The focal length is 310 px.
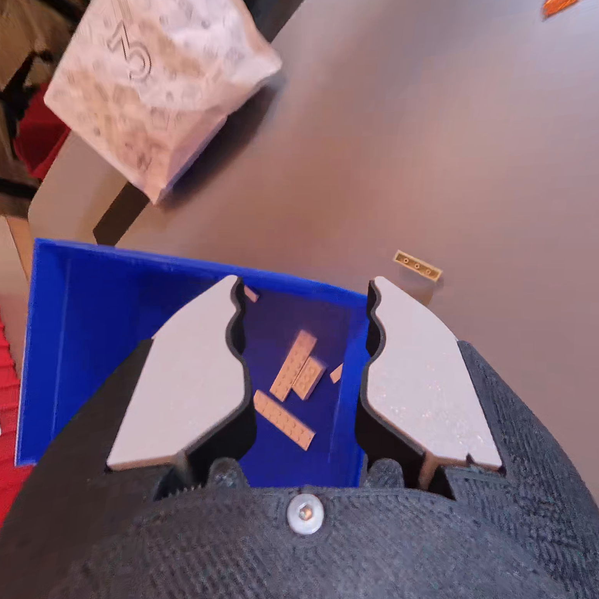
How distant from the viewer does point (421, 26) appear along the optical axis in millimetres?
220

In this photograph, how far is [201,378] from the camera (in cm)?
7.9

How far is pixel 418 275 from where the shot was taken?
21.9 cm

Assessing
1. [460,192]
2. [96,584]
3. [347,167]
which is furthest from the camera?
[347,167]

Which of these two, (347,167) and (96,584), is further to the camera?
(347,167)

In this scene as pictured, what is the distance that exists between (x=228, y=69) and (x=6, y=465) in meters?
0.517

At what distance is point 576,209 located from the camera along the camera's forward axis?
0.177 metres

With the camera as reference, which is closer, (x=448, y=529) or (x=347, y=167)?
(x=448, y=529)

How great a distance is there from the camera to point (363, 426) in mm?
72

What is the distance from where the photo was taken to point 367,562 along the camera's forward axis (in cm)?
4.4

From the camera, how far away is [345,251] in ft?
0.810

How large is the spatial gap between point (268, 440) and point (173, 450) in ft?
0.773

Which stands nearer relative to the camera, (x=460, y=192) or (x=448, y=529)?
(x=448, y=529)

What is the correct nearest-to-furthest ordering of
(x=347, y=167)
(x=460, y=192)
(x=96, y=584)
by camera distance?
1. (x=96, y=584)
2. (x=460, y=192)
3. (x=347, y=167)

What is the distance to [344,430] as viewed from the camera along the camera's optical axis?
0.633 feet

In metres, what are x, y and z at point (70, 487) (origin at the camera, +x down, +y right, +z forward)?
(0.034, -0.041, 0.057)

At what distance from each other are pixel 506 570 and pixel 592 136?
9.11 inches

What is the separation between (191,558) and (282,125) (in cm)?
30.0

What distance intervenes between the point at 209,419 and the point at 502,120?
0.791 feet

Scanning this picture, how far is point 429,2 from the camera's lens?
217 millimetres

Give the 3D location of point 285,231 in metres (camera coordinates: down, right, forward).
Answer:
(-0.060, -0.012, 0.274)

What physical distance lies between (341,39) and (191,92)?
0.426 ft

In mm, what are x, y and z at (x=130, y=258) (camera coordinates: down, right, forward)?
(-30, -123, 232)
